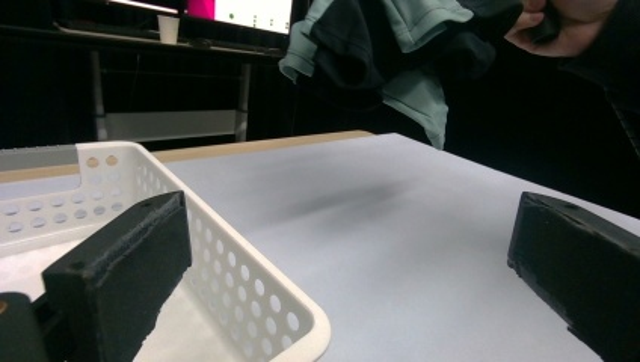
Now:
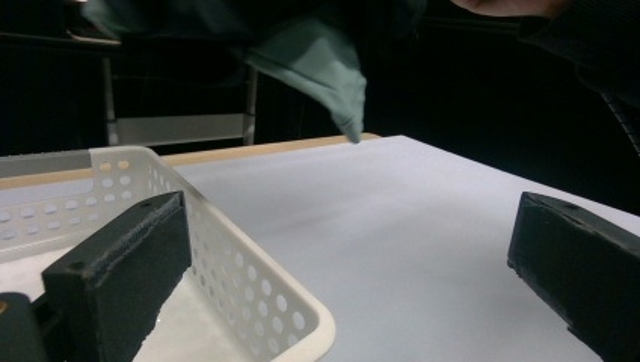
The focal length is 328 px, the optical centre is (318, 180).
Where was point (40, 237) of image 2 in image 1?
[23, 235]
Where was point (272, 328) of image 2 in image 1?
[265, 328]
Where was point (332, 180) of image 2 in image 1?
[326, 177]
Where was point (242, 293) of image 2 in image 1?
[234, 293]
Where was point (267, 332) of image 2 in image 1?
[260, 333]
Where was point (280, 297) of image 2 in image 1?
[273, 297]
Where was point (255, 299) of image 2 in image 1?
[248, 299]
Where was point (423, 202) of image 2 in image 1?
[416, 200]
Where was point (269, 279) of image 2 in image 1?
[262, 279]
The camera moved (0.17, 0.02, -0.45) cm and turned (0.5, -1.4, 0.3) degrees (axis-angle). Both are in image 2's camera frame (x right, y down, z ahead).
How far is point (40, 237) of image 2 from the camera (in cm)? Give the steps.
In image 1: (23, 235)
Lens distortion: small
Without the rotation = (23, 235) rotated by (-0.5, 1.4, -0.3) degrees = (37, 238)
Disparity in x = 37 - 40 = -3 px, too small to triangulate
Estimated depth ≈ 27.9 cm
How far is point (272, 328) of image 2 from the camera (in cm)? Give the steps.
In image 1: (265, 328)
Lens distortion: small
Without the rotation = (265, 328) rotated by (-0.5, 1.4, -0.3) degrees = (274, 331)
Disparity in y = 331 - 328 = 3 px, too small to triangulate
Estimated depth ≈ 18.9 cm
